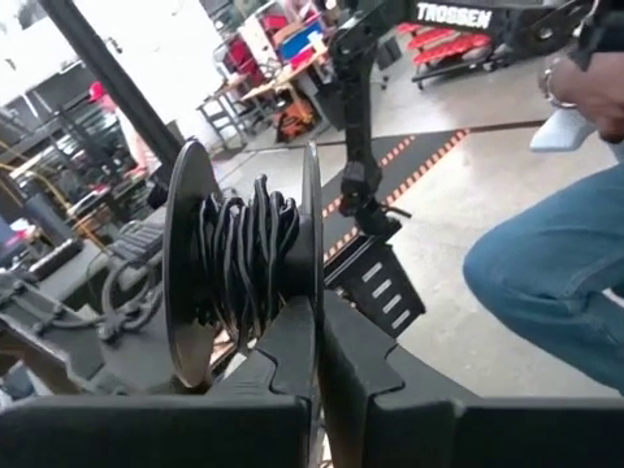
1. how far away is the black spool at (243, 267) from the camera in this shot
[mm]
118
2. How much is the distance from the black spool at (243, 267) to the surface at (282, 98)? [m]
5.432
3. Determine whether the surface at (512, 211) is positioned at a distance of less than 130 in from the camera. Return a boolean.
true
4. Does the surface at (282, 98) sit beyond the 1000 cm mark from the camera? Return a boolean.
false
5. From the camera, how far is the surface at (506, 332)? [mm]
1456
